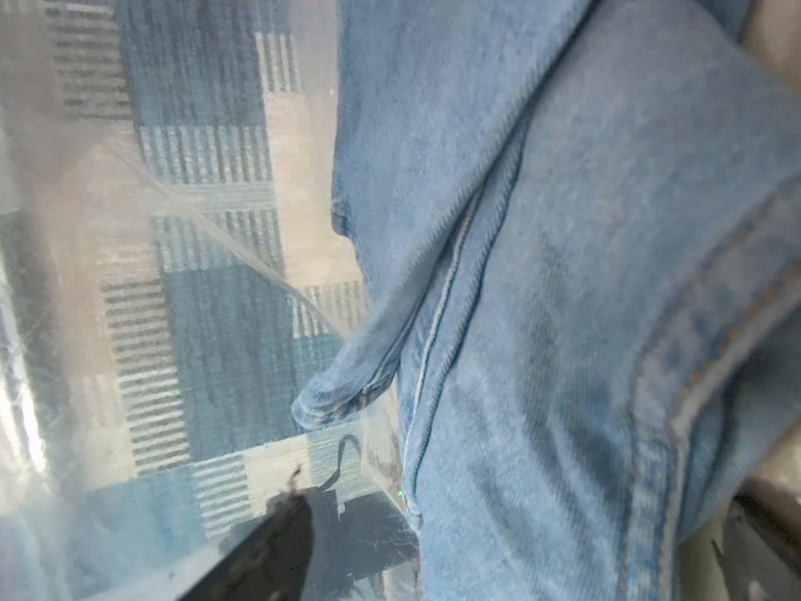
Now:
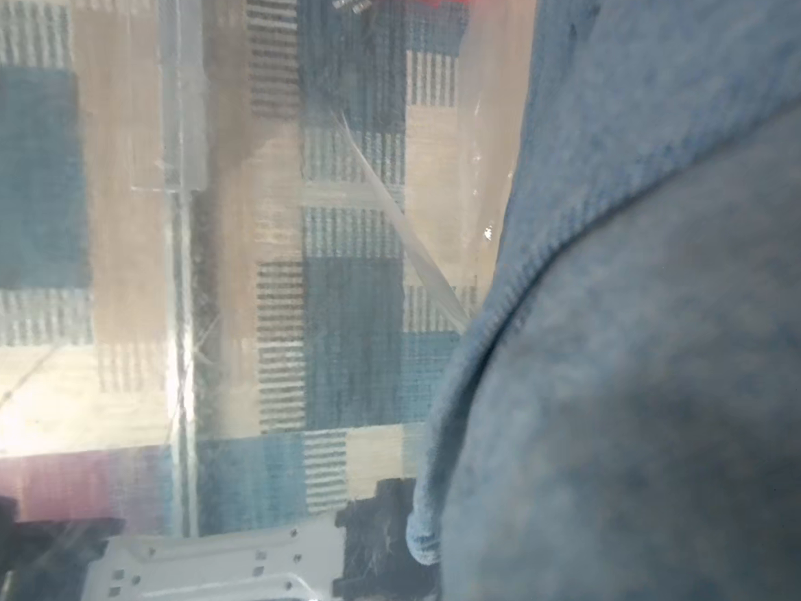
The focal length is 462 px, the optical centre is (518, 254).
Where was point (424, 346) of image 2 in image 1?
[320, 349]
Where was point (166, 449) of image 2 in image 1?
[13, 517]
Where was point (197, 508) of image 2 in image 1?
[65, 575]
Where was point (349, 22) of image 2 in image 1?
[178, 4]
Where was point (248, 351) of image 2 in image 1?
[107, 388]
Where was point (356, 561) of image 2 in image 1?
hidden
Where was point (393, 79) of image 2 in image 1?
[242, 65]
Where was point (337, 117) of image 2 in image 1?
[180, 113]
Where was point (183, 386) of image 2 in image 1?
[24, 441]
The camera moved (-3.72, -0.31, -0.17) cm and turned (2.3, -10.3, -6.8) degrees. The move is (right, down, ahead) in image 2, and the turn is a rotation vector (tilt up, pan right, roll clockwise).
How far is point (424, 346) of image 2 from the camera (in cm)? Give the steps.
In image 1: (320, 349)
Lens distortion: small
Corrected for the turn = (320, 349) rotated by (-2.3, 10.3, 6.8) degrees = (401, 344)
Parallax in x = 401 - 424 = -23 px
Pixels from centre = 401 - 518 = -117 px
Depth = (focal length × move right - pixels from centre × move ahead) / parallax = (462 × (-3.72) - (-117) × (-0.17)) / (-23) = (-1718.64 - 19.89) / (-23) = -1738.53 / (-23) = 75.6 cm
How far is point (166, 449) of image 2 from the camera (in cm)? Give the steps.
In image 1: (13, 517)
Lens distortion: small, but non-square pixels can throw off triangulation
Depth ≈ 66.3 cm
